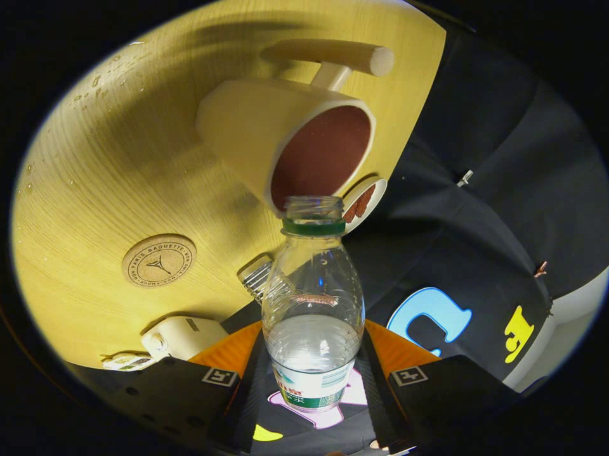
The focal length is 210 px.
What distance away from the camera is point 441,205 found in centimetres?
77.2

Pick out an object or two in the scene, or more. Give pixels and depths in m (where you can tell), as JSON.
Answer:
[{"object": "small dish", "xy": [363, 201]}, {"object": "green neck ring", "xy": [314, 228]}, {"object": "pale wooden table", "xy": [94, 164]}, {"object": "round cork coaster", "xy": [158, 261], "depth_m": 0.203}]

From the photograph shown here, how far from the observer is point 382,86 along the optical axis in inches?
9.20

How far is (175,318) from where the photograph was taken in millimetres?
264

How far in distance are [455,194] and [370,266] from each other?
0.61 metres

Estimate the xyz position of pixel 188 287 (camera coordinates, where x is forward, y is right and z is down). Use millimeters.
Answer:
(281, -185, 105)

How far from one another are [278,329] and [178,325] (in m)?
0.27

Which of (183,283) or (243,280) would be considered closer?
(183,283)

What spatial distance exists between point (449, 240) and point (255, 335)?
83.5 centimetres

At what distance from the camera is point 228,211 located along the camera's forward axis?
249 millimetres

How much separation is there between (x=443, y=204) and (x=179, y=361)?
99.8 centimetres

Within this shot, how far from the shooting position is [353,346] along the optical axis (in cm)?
9.3

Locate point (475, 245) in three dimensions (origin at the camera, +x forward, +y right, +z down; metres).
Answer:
(0.670, 0.734, 0.077)

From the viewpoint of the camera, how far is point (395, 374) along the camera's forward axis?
0.192 feet

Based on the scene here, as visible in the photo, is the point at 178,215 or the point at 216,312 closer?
the point at 178,215

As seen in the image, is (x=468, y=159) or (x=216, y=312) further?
(x=468, y=159)

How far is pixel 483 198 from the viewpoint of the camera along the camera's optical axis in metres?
0.69

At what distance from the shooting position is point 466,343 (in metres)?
0.45
